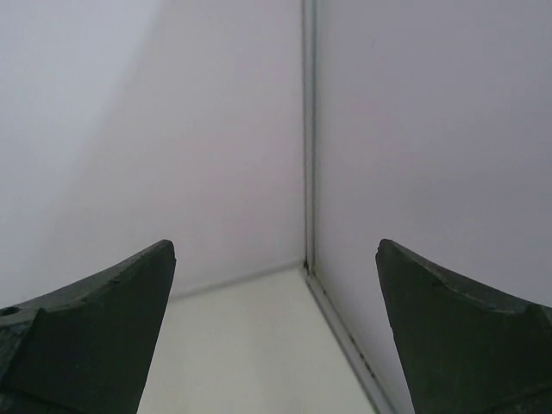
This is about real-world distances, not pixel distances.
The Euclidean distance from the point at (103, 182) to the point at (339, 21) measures fifty-one centimetres.
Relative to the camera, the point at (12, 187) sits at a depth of fifty-nine centimetres.
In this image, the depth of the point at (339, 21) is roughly fifty-four centimetres.
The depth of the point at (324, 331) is seventy-two centimetres.
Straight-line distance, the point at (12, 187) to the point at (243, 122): forty-three centimetres.
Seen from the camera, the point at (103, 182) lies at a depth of sixty-four centimetres.
